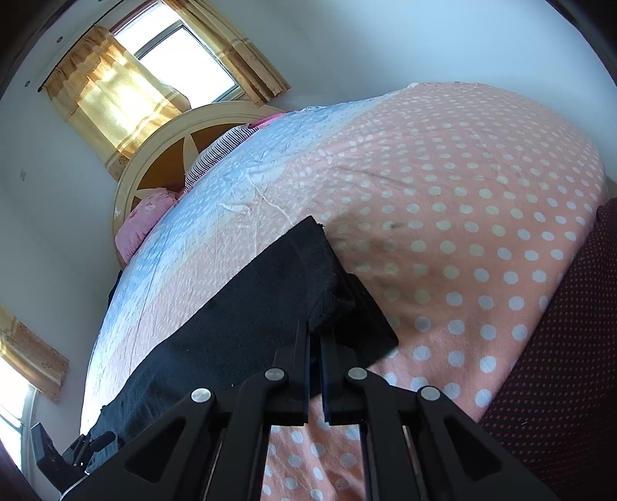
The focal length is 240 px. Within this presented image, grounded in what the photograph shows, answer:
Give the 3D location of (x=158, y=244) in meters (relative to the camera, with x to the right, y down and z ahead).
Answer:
(-0.666, -0.089, 0.875)

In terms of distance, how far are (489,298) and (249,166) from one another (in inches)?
27.84

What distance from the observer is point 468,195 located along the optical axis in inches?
5.73

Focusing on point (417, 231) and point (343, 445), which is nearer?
point (343, 445)

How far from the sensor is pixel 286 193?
338 mm

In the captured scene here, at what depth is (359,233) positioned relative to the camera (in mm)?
183

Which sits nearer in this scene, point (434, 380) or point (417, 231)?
point (434, 380)

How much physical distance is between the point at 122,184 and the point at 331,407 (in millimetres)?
2163

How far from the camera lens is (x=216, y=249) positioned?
14.96 inches

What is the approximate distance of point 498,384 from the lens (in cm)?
8.0

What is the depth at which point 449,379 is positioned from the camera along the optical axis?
0.322 feet

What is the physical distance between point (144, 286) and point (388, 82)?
175.7 centimetres

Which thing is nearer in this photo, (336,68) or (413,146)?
(413,146)

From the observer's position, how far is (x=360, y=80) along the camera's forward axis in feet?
4.535

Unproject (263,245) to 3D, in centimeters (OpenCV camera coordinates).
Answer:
(-5.4, -2.2, 26.3)

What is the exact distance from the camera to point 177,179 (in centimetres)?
158.1

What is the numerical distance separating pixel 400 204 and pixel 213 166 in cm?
147.2

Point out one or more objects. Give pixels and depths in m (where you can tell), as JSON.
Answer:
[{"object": "pink polka-dot bedspread", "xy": [463, 216], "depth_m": 0.140}, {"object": "black pants", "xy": [270, 301]}]
